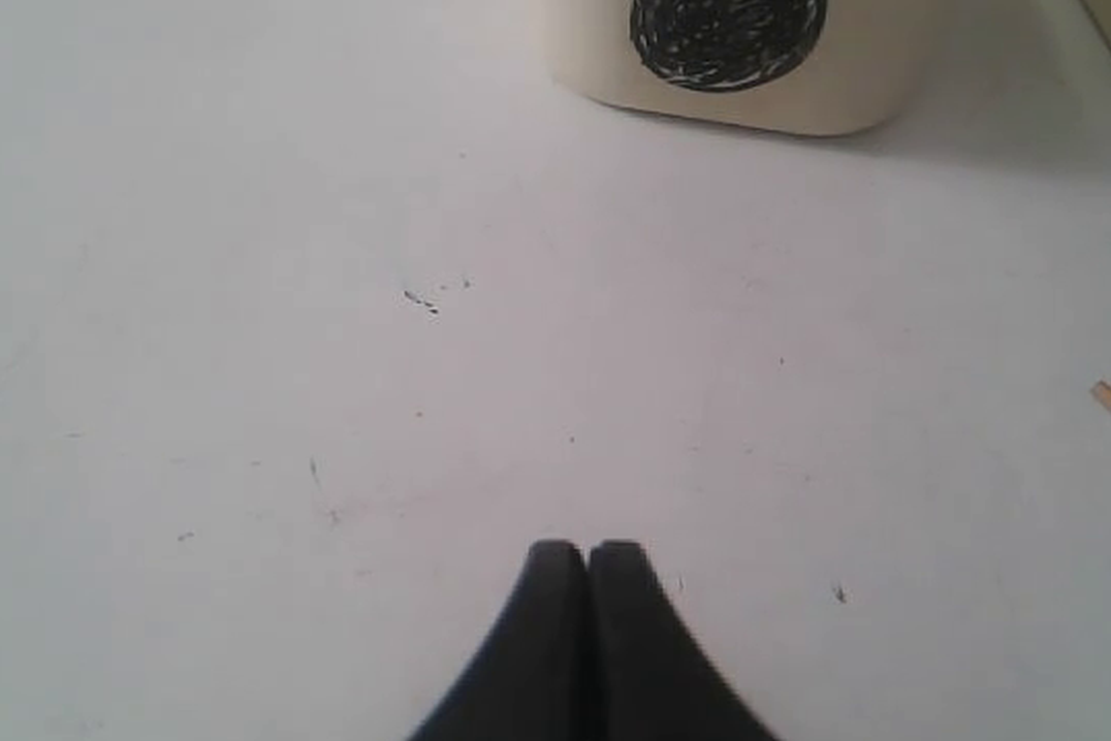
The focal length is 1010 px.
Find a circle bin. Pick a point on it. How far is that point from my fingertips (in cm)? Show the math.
Where the fingertips would meet: pixel (584, 615), depth ~ 12.0 cm
Circle bin: pixel (763, 11), depth ~ 26.8 cm
Ahead = object depth - fingertip depth = 26.8 - 12.0 = 14.8 cm
Right of the fingertips ~ 4.9 cm
Down from the fingertips ~ -11.9 cm
Straight-line distance = sqrt(ahead**2 + right**2 + down**2) = sqrt(14.8**2 + 4.9**2 + (-11.9)**2) = 19.6 cm
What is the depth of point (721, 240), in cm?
28.6
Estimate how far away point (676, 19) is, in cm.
27.5
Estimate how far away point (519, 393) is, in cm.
24.8
